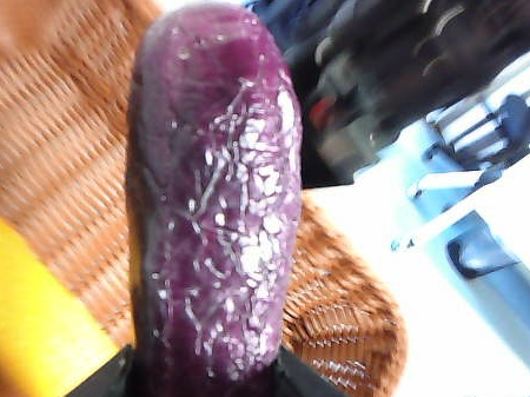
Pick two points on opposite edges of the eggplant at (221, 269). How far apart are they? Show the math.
True size: about 3.1 cm
Edge pixels: (136, 269), (288, 269)
Size in the image = 288 - 136 = 152 px
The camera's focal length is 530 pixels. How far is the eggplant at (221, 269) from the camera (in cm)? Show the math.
Distance from the camera = focal length * true size / size in the image = 530 * 3.1 / 152 = 10.8 cm
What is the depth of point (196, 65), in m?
0.095
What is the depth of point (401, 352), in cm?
30.5
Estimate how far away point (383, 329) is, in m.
0.319
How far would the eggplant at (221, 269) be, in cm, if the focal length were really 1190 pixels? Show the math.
Distance from the camera = focal length * true size / size in the image = 1190 * 3.1 / 152 = 24.3 cm
